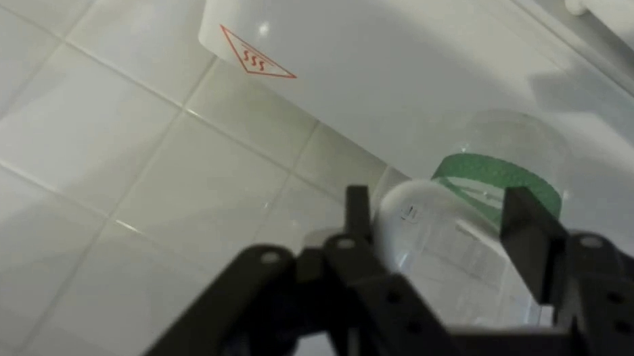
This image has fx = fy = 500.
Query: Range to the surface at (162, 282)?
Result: 42.1 centimetres.
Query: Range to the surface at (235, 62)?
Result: 35.4 centimetres.
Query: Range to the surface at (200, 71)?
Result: 45.4 centimetres.
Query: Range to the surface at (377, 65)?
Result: 26.1 centimetres.
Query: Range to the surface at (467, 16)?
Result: 19.3 centimetres.
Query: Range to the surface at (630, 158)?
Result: 22.3 centimetres.
